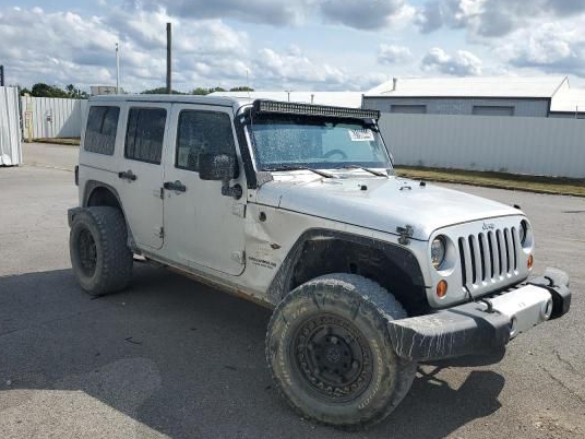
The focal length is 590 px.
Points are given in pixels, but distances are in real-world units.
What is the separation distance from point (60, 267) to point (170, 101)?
3.10 m

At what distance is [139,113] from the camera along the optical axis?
5524 millimetres

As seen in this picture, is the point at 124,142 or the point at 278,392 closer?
the point at 278,392

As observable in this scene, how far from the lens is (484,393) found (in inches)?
161

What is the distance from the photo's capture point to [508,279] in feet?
12.9

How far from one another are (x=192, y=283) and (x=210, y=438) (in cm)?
321

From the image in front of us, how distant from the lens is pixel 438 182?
18961 mm

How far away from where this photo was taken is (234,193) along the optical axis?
4.33 metres

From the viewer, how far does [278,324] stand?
373cm

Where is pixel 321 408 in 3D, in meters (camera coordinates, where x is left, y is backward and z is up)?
(-0.18, -3.54, -1.15)

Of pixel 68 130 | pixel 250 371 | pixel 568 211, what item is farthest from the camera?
pixel 68 130

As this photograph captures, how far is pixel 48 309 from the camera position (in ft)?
18.3

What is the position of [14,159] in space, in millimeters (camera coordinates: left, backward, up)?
(9067, -19464, 1937)

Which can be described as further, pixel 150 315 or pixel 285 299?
pixel 150 315

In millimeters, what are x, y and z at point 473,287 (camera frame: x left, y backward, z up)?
(-1124, -3616, -425)

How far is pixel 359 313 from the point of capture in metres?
3.35

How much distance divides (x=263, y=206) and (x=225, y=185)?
396 mm

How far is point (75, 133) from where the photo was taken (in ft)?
127

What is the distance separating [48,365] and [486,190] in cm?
1538

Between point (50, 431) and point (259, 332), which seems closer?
point (50, 431)

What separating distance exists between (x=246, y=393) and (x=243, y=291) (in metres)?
0.80

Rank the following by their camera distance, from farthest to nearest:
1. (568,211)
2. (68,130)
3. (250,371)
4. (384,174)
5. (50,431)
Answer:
(68,130)
(568,211)
(384,174)
(250,371)
(50,431)

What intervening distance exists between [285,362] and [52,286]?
3.63 m
